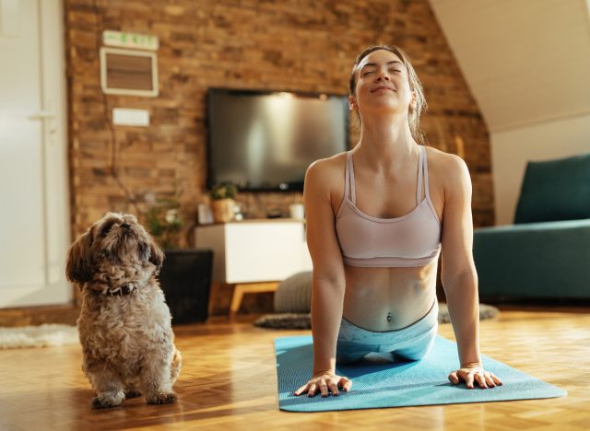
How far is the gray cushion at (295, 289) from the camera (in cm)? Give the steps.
Edges: (300, 271), (300, 313)
Actual size ≈ 26.2 cm
Size in the image = 313 − 271 = 42 px
Focal length ≈ 730 px
Distance from the camera = focal length × actual size / size in the image = 730 × 26.2 / 42 = 455.4 cm
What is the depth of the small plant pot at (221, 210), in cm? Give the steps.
Edges: (223, 198), (223, 223)
Actual size ≈ 17.5 cm
Size in the image = 223 − 198 = 25 px
Distance from the camera = focal length × actual size / size in the image = 730 × 17.5 / 25 = 511.0 cm
